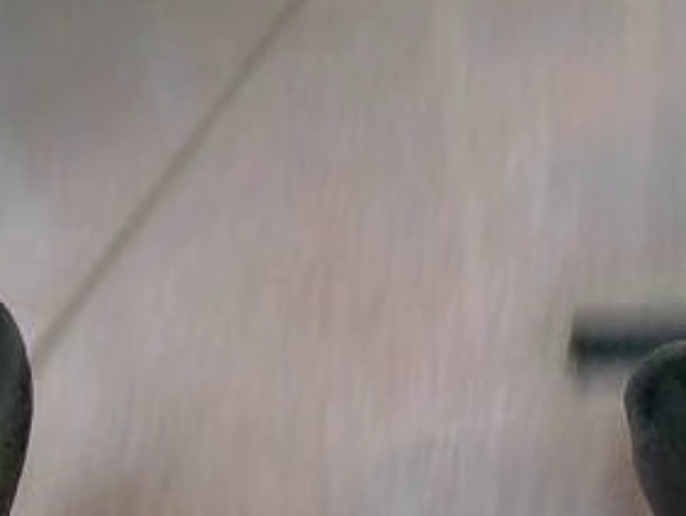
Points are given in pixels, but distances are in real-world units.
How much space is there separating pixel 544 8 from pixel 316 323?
0.131m

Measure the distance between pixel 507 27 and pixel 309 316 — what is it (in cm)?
11.8

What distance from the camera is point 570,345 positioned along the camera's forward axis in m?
0.162

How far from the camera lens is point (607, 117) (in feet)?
0.716

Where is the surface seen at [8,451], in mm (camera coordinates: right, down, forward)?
(-32, 19, 91)

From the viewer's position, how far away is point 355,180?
0.717 ft

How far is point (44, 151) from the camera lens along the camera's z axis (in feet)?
0.836

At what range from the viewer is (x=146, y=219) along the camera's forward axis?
0.220 metres

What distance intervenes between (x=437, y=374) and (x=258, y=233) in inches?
2.35

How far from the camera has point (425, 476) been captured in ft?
0.488

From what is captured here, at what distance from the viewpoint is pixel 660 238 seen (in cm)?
17.8

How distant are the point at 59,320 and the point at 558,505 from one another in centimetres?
10.7

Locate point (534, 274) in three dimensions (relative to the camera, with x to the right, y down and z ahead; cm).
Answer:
(3.4, 0.3, 18.0)

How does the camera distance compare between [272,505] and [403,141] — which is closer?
[272,505]

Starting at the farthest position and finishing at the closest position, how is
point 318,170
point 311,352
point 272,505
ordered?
1. point 318,170
2. point 311,352
3. point 272,505

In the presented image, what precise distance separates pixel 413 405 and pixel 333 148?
0.087m

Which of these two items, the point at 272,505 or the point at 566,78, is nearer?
the point at 272,505

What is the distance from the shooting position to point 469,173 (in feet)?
0.694

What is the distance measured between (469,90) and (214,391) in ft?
0.353

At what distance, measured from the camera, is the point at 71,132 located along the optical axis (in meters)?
0.262

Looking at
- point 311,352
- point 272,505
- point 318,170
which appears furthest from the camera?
point 318,170

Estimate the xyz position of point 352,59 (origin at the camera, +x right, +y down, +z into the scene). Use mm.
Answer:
(2, -52, 267)
